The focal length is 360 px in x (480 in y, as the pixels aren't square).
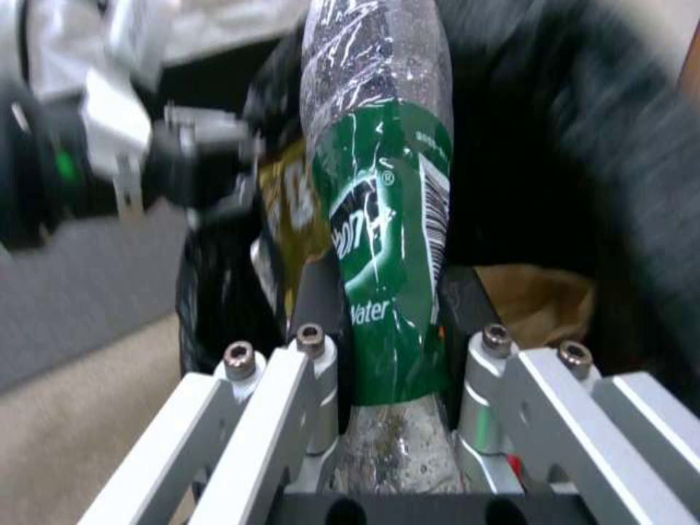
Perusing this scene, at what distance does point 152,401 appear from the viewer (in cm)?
56.5

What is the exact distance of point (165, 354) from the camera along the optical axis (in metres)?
0.633

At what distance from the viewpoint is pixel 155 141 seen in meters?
0.195

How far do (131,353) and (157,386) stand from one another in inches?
3.72

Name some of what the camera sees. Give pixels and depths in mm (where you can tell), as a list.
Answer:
- gold-brown wrapper (292, 212): 236 mm
- bottle (383, 218)
- paper bag (539, 303)

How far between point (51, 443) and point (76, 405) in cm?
5.2

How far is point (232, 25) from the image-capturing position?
0.511 m

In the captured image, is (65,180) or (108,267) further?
(108,267)

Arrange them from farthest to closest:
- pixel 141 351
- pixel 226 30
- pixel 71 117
1. pixel 141 351
2. pixel 226 30
3. pixel 71 117

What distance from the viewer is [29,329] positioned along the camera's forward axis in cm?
55.6

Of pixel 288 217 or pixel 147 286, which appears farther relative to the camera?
pixel 147 286

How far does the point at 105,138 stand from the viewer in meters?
0.188

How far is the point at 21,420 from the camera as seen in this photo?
55.5 cm

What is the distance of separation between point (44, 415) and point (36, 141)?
0.549 m

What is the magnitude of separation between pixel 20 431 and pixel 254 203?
0.592 metres

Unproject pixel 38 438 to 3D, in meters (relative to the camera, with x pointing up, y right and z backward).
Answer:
(-0.199, -0.472, -0.534)

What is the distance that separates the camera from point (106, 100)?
0.190 meters

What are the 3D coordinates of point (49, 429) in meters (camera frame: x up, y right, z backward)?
(-0.192, -0.462, -0.543)
